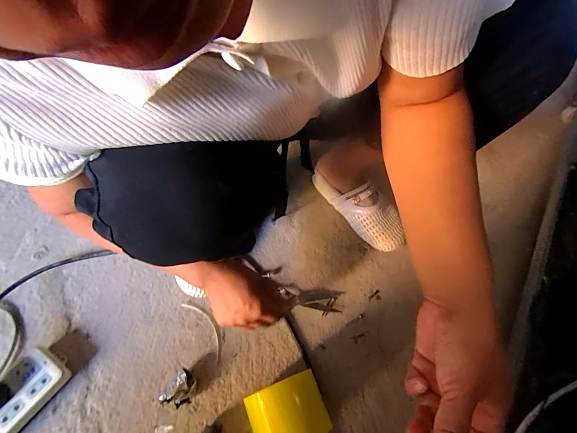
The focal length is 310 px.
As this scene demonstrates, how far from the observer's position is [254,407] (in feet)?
1.39

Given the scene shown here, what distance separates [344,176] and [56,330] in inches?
22.95

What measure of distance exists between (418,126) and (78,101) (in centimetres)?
27.3

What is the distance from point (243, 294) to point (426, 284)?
242 millimetres

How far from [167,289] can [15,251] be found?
0.30m

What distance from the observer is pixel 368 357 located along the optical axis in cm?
54.4

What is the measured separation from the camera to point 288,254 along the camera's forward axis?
63.4cm

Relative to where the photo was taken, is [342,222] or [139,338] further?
[342,222]

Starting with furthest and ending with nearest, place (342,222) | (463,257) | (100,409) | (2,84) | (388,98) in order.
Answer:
(342,222)
(100,409)
(388,98)
(463,257)
(2,84)

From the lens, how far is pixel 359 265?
0.63m

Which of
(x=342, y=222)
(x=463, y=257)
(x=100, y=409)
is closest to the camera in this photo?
(x=463, y=257)

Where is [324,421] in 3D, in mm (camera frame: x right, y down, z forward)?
(51, 285, 433)

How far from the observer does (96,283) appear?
0.58 metres

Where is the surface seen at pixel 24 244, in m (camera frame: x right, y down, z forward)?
(-0.511, 0.054, 0.606)

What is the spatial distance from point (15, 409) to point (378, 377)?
54.3 centimetres

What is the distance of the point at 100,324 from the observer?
54.3 centimetres

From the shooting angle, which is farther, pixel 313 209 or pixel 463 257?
pixel 313 209

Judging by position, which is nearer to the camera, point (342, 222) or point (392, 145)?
point (392, 145)

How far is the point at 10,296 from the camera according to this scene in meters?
0.55

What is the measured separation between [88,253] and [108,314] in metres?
0.13

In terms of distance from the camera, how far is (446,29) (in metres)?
0.21

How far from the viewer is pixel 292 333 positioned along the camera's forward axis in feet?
1.83

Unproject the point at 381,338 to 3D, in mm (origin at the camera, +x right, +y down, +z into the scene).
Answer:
(167, 219, 560)
